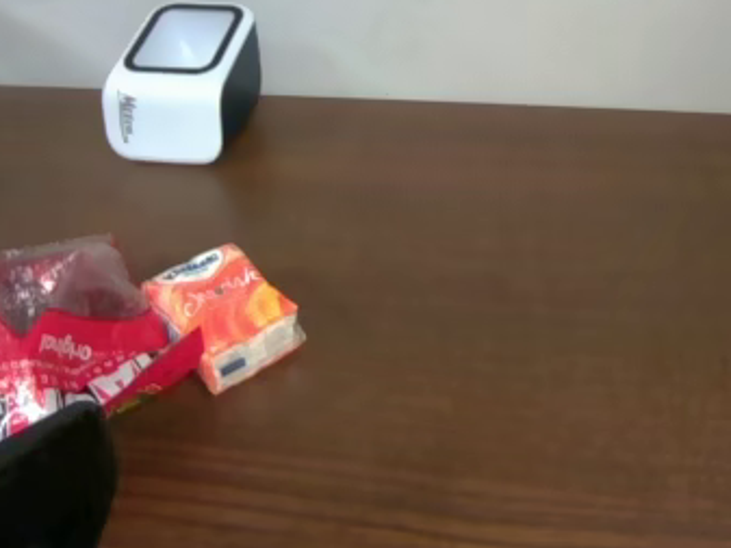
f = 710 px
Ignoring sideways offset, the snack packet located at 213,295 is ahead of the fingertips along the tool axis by 21.5 cm.
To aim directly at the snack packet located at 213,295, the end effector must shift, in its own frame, down.
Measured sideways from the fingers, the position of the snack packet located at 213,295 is 11.7 cm left.
